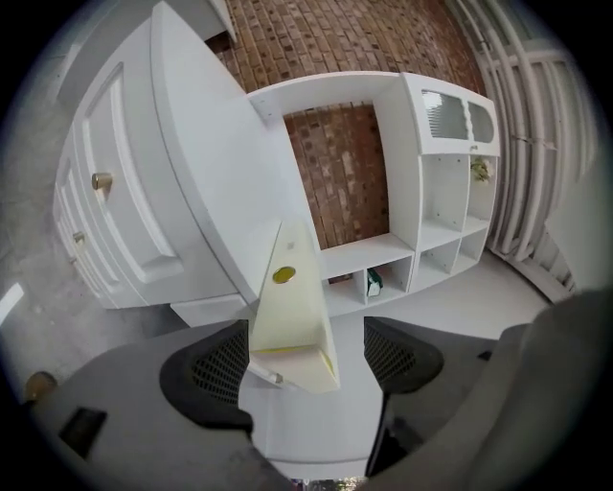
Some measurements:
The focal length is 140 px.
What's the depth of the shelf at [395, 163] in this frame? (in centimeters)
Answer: Depth: 54.8 cm.
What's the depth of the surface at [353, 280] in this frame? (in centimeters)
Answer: Depth: 89.7 cm.
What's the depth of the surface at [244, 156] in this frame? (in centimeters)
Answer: Depth: 24.5 cm.
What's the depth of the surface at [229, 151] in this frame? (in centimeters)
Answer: Depth: 18.6 cm.
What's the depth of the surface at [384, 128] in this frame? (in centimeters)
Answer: Depth: 50.6 cm.
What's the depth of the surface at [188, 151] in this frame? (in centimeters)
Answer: Depth: 10.2 cm.
